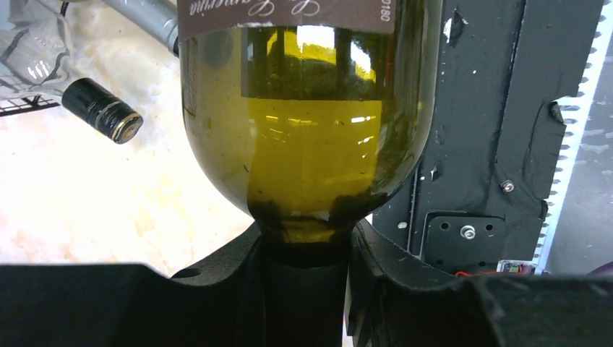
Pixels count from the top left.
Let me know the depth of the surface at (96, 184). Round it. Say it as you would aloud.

Thirteen inches.

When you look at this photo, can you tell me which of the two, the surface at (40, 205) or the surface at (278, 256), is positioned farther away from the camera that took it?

The surface at (40, 205).

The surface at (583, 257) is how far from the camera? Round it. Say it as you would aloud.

Twelve inches.

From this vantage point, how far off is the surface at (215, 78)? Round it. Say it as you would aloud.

Three inches.

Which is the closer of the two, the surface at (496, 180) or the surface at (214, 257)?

The surface at (214, 257).

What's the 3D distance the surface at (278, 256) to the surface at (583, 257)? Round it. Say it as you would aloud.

Thirteen inches.

